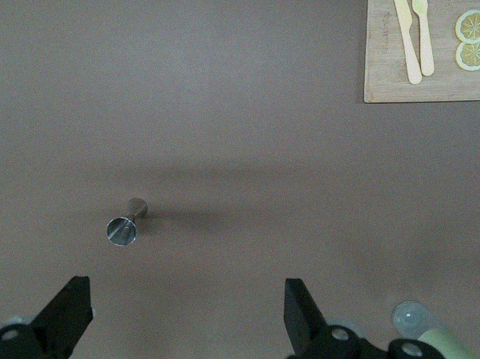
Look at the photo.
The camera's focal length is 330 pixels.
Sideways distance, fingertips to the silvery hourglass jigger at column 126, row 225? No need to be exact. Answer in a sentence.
Laterally, the silvery hourglass jigger at column 126, row 225 lies away from the gripper tips by 12 centimeters to the left.
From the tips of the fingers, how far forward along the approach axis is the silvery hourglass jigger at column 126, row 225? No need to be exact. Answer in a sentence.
Along the tool axis, the silvery hourglass jigger at column 126, row 225 sits beyond the tool tip by 35 centimeters.
